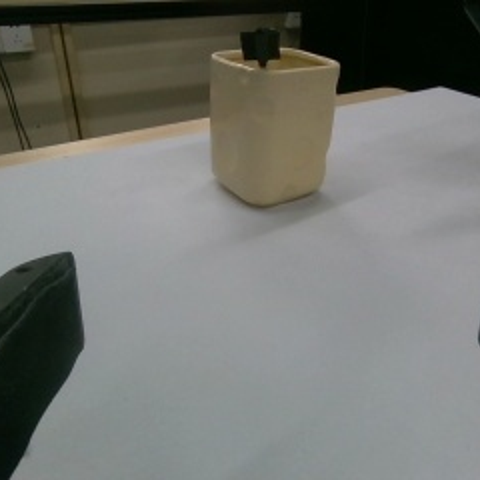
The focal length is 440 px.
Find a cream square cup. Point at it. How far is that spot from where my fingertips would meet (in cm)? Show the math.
Where the fingertips would meet: at (275, 268), depth ≈ 11.4 cm
Cream square cup: at (275, 101), depth ≈ 30.3 cm
Forward = object depth - fingertip depth = 30.3 - 11.4 = 18.9 cm
Right of the fingertips ≈ 1.6 cm
Down from the fingertips ≈ -10.5 cm
Distance = √(forward² + right² + down²) = √(18.9² + 1.6² + (-10.5)²) = 21.7 cm
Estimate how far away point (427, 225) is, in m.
0.344
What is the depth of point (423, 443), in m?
0.187
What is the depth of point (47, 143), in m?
1.427
